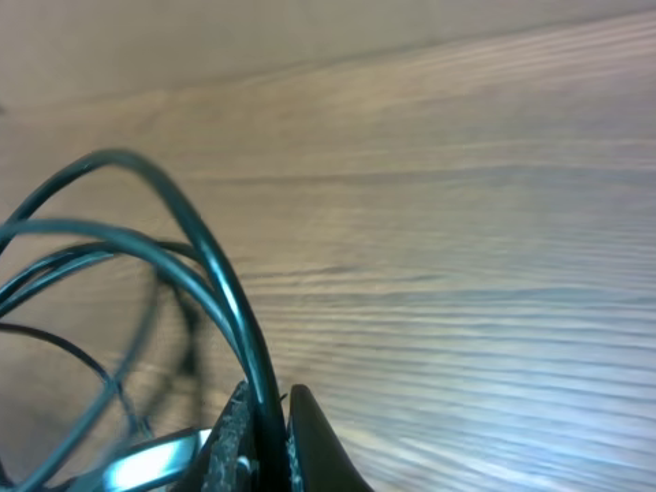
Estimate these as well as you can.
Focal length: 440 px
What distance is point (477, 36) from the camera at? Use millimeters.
449 mm, roughly.
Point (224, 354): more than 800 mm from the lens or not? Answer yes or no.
No
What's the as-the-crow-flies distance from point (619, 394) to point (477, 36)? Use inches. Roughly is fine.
Approximately 13 in.
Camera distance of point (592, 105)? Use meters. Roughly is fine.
It's roughly 0.37 m from the lens.
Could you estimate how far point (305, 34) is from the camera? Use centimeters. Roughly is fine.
Depth: 49 cm.
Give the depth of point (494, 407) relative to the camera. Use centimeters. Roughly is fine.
It's roughly 29 cm from the lens.
